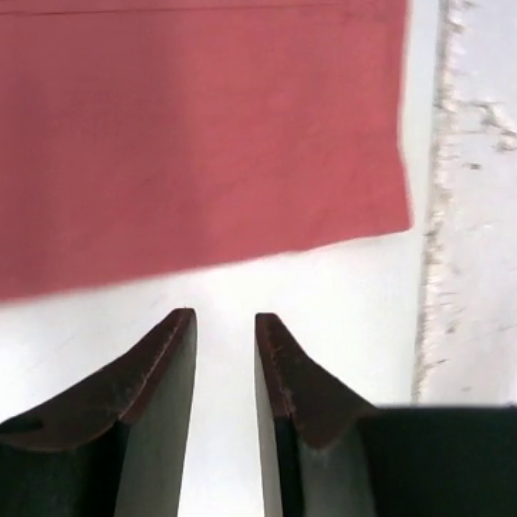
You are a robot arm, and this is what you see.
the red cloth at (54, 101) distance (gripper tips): 15.2 centimetres
